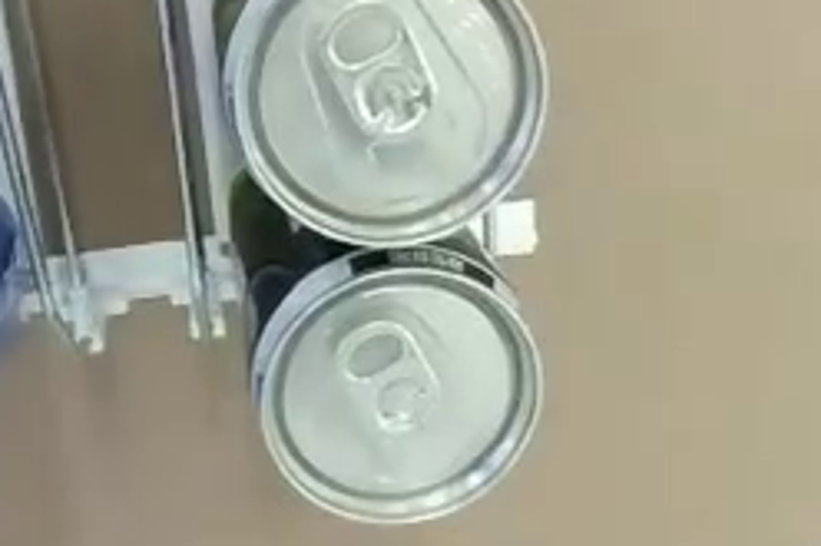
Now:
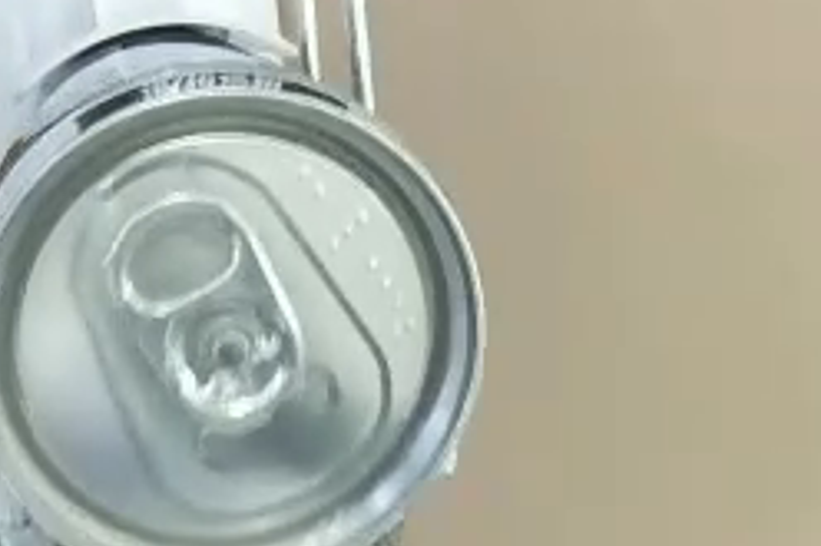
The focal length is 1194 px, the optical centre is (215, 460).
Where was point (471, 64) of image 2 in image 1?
out of view
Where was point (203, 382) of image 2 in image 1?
[375, 114]
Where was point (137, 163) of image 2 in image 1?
out of view
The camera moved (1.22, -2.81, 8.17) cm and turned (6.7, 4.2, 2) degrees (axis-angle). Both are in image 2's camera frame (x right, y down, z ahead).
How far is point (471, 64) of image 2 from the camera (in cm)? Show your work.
Same point in image 1: out of view, so can't triangulate
Depth ~ 25.5 cm
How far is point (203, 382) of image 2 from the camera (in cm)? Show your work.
Same point in image 1: (375, 114)
Lens distortion: too large to triangulate
Depth ~ 12.3 cm
